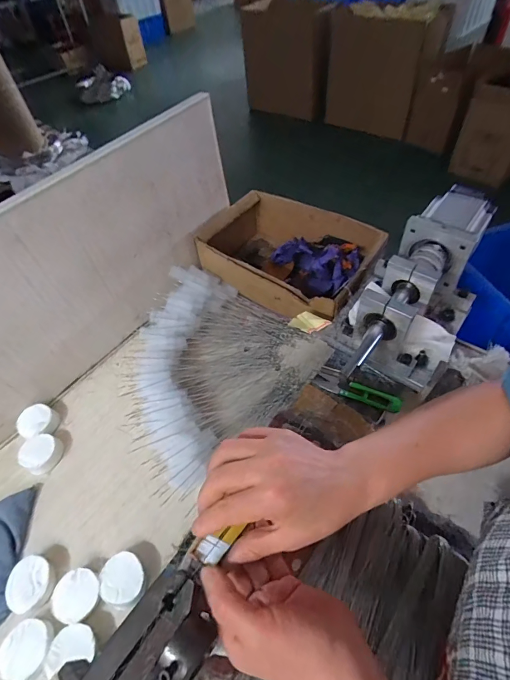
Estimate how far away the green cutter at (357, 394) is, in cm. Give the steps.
Edge pixels: (316, 375), (400, 410)
Actual size parallel to the image plane ≈ 11.9 cm
Size in the image = sqrt((400 - 316)^2 + (410 - 375)^2) = 91 px
Focal length ≈ 370 px
Depth = focal length * actual size / size in the image = 370 * 11.9 / 91 = 48.4 cm
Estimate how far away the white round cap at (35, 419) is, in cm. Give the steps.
Edge pixels: (16, 421), (60, 421)
Actual size parallel to the image plane ≈ 6.3 cm
Size in the image = 60 - 16 = 44 px
Depth = focal length * actual size / size in the image = 370 * 6.3 / 44 = 53.0 cm
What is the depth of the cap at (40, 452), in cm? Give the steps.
Edge pixels: (17, 454), (63, 454)
Actual size parallel to the image plane ≈ 6.2 cm
Size in the image = 63 - 17 = 46 px
Depth = focal length * actual size / size in the image = 370 * 6.2 / 46 = 49.9 cm
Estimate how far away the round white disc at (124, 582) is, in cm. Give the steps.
Edge pixels: (122, 551), (122, 607)
Actual size parallel to the image plane ≈ 6.2 cm
Size in the image = 607 - 551 = 56 px
Depth = focal length * actual size / size in the image = 370 * 6.2 / 56 = 41.0 cm
